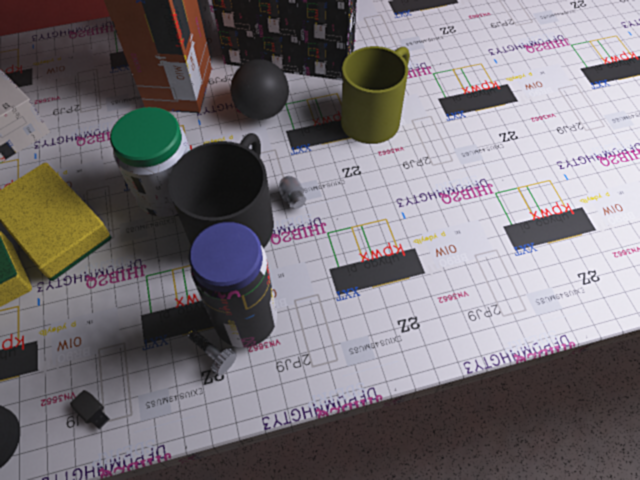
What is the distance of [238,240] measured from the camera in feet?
1.44

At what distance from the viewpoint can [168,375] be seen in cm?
52.2

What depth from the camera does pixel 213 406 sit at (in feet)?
1.67

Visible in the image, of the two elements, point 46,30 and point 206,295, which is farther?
point 46,30

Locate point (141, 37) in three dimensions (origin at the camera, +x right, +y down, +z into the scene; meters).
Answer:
(-0.184, -0.208, 0.592)

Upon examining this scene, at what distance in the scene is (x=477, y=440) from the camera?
126.8 centimetres

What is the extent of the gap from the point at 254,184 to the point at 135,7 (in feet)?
0.68

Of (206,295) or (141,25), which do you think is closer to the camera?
(206,295)

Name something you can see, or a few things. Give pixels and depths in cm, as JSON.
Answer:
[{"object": "jar", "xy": [149, 156], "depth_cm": 52.6}, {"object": "ball", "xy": [259, 89], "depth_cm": 62.4}]

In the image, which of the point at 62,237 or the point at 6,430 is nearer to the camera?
the point at 6,430

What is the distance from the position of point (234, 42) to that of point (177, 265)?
0.29 metres

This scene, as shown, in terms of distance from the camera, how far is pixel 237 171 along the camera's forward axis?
1.933 feet

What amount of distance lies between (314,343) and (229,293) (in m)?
0.13

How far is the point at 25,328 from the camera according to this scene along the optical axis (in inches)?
21.53

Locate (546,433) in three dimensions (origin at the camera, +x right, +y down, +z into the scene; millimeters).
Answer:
(501, 428, 1273)

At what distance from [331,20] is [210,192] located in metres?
0.23

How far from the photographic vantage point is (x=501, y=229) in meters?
0.60

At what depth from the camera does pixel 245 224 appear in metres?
0.53
